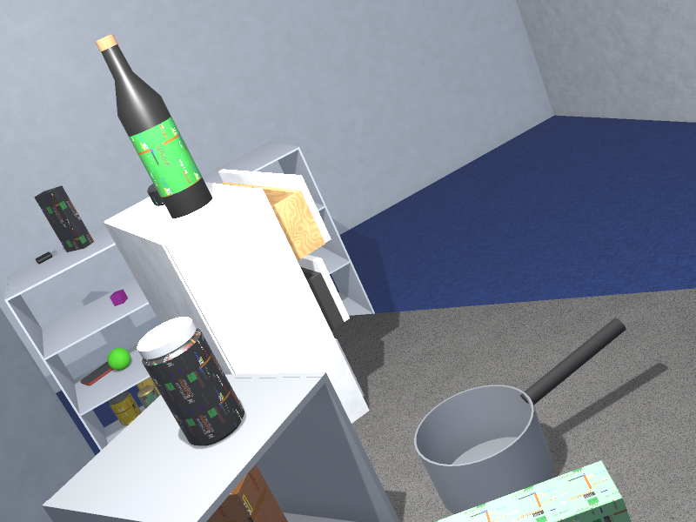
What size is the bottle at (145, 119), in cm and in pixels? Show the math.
Actual span ≈ 30.1 cm
Opposite edges: (104, 38), (193, 212)
Span in pixels = √((193 - 104)² + (212 - 38)²) = 195 px
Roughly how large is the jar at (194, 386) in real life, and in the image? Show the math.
Actual span ≈ 15.6 cm
Opposite edges: (159, 326), (224, 438)
Span in pixels = √((224 - 159)² + (438 - 326)²) = 129 px
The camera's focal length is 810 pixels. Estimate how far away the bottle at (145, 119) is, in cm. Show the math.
Distance from the camera = focal length × actual span / span in pixels = 810 × 30.1 / 195 = 125.0 cm
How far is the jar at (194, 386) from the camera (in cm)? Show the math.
Distance from the camera = focal length × actual span / span in pixels = 810 × 15.6 / 129 = 98.0 cm
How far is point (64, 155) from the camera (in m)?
3.949
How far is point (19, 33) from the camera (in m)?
3.773
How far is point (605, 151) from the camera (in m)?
4.033
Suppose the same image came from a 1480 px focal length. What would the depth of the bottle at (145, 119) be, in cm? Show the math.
Distance from the camera = focal length × actual span / span in pixels = 1480 × 30.1 / 195 = 228.5 cm
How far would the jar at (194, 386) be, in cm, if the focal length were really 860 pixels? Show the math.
Distance from the camera = focal length × actual span / span in pixels = 860 × 15.6 / 129 = 104.0 cm
